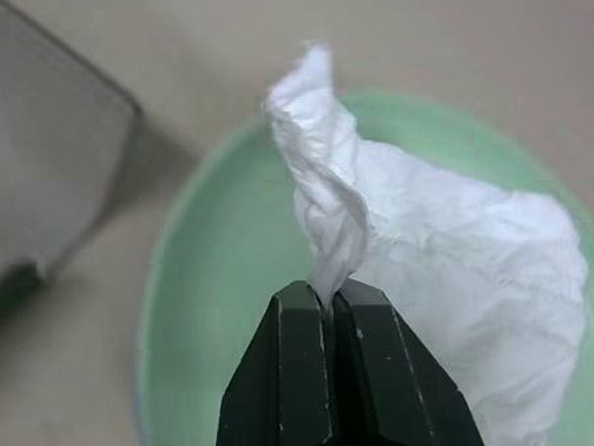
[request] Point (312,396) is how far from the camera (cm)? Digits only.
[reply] 6.5
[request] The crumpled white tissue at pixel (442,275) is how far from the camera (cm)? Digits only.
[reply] 13.1
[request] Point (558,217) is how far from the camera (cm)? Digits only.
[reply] 14.2
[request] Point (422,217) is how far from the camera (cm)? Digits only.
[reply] 13.5
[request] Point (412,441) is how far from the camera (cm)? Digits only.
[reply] 6.1
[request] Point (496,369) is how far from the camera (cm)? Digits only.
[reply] 12.6
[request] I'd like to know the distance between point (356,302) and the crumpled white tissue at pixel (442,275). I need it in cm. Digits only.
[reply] 5.5
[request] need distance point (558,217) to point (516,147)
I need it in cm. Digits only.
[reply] 11.7
